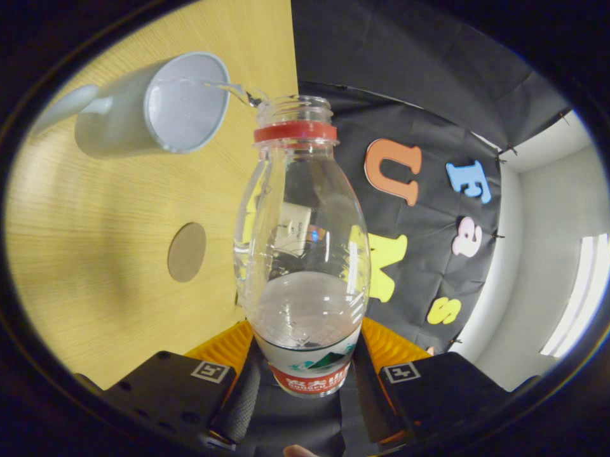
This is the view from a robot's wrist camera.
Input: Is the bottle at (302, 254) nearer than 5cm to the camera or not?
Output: Nope.
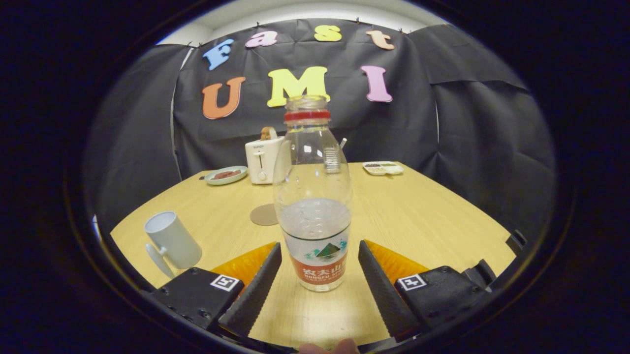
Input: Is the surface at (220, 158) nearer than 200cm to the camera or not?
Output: Yep.
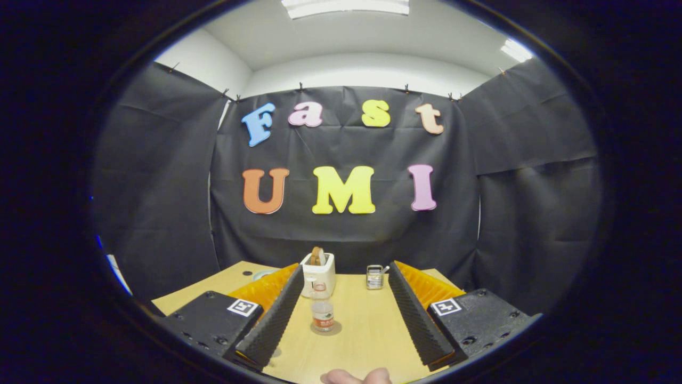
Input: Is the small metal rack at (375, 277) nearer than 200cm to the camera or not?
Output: Yep.
